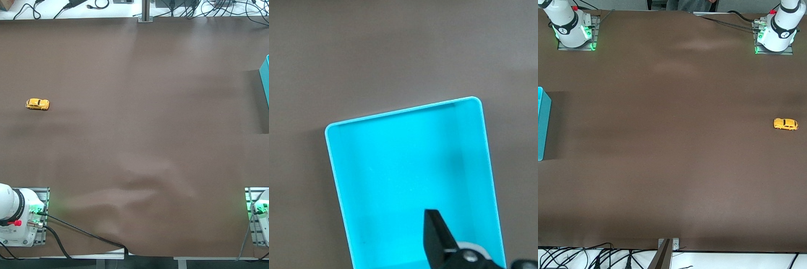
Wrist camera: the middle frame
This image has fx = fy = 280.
Input: sideways move needed to align with the turquoise bin at (404, 114), in centimetres? Format: JSON Positive means left.
Output: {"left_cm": -9.2}
Input: How far is the turquoise bin at (404, 114) from the tool's pointing line, up or down, in the wrist camera image, in centimetres? Format: JSON Use signs: + is down.
Output: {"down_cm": -1.7}
Input: What's the approach-axis offset to the turquoise bin at (404, 114) from the fingertips, in centimetres? Format: JSON
Output: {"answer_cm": 35.8}
